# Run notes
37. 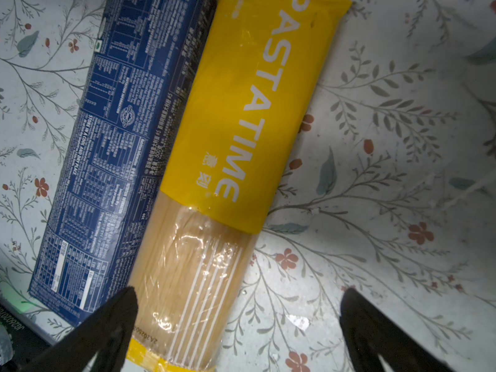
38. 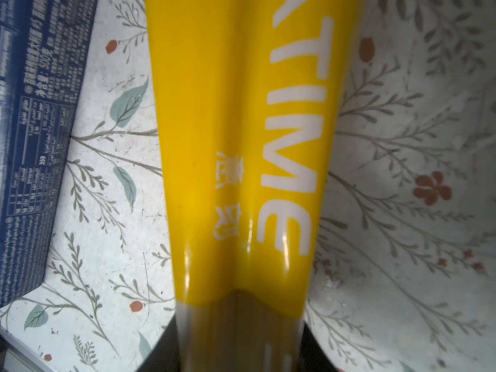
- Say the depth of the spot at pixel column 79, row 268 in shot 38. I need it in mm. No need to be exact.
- 140 millimetres
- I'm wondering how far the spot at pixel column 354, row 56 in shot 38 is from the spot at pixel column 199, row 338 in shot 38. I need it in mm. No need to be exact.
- 115 millimetres
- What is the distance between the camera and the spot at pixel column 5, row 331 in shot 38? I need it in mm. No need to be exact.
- 168 millimetres
